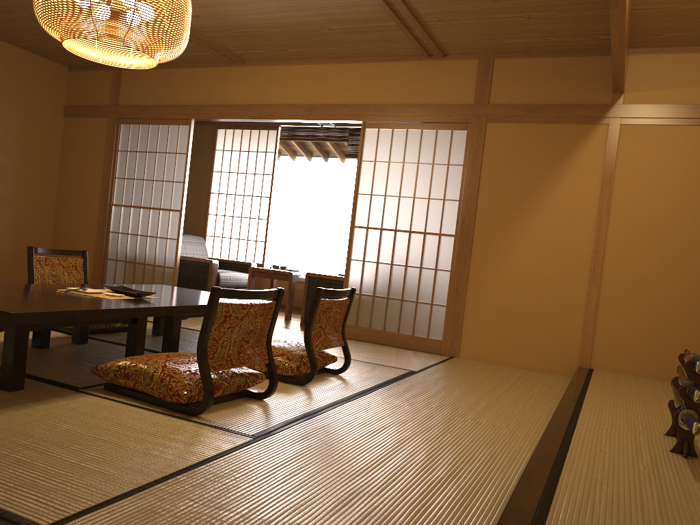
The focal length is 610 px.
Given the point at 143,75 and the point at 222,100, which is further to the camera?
the point at 143,75

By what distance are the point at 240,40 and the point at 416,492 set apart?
4500mm

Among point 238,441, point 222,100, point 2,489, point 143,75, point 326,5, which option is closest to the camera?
point 2,489

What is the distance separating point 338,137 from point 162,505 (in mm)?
6220

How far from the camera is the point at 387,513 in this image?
5.78ft

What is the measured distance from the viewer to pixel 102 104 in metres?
6.66

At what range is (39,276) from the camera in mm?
4382

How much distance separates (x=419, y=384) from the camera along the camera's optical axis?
370 cm

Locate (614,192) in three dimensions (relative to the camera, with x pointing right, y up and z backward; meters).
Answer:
(1.98, 0.62, -4.54)

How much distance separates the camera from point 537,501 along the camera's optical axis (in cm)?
174

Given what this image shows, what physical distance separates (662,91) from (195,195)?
5785mm

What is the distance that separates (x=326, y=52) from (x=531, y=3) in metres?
1.99

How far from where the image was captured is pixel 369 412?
9.50 feet

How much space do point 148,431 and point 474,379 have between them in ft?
7.97

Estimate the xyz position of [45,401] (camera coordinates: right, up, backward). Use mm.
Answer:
(-1250, -521, -2487)

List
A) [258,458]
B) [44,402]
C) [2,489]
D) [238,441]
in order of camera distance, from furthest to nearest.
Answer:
1. [44,402]
2. [238,441]
3. [258,458]
4. [2,489]

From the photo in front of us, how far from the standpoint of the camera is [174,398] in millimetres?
2516

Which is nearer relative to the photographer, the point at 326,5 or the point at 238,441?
the point at 238,441

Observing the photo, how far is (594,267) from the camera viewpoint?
15.0 ft

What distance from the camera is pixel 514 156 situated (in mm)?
4843

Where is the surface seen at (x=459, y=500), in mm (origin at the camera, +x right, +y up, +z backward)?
(346, -715, -1922)

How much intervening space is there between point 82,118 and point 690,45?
595cm

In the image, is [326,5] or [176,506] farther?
[326,5]
